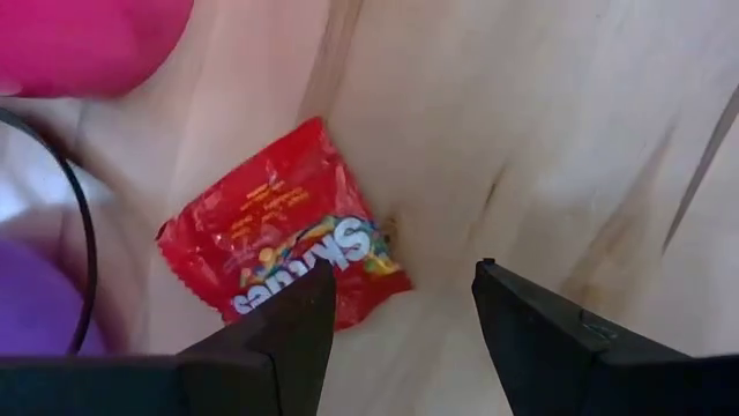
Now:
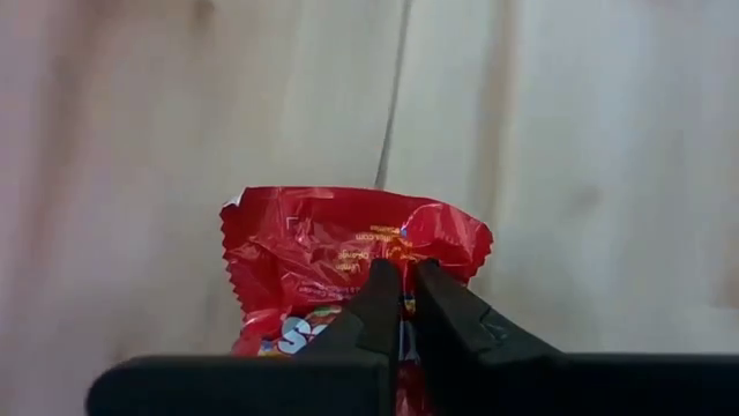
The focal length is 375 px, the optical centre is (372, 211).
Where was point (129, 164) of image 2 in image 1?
[436, 47]
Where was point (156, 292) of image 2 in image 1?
[444, 186]
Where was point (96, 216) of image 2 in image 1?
[395, 98]
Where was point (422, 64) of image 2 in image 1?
out of view
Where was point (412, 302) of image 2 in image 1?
on the gripper
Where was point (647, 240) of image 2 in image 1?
out of view
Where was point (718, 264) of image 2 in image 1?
out of view
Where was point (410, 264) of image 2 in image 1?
on the gripper
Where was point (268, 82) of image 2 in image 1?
out of view
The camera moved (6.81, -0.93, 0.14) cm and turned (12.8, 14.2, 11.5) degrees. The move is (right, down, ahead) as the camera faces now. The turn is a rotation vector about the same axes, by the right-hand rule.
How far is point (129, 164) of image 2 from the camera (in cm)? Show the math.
Match in image 1: (436, 47)
Lens distortion: small
Corrected for the turn = (436, 47) rotated by (-12.8, -14.2, -11.5) degrees = (318, 140)
Parallax in x = 318 - 129 = 189 px
Pixels from centre = 318 - 372 = -54 px
Depth = (focal length · move right - pixels from centre · move ahead) / parallax = (375 · 6.81 - (-54) · 0.14) / 189 = (2553.75 - (-7.56)) / 189 = 2561.31 / 189 = 13.6 cm
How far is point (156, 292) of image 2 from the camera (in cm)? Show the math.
Match in image 1: (444, 186)
Lens distortion: small
Corrected for the turn = (444, 186) rotated by (-12.8, -14.2, -11.5) degrees = (353, 265)
Parallax in x = 353 - 156 = 197 px
Pixels from centre = 353 - 372 = -19 px
Depth = (focal length · move right - pixels from centre · move ahead) / parallax = (375 · 6.81 - (-19) · 0.14) / 197 = (2553.75 - (-2.66)) / 197 = 2556.41 / 197 = 13.0 cm
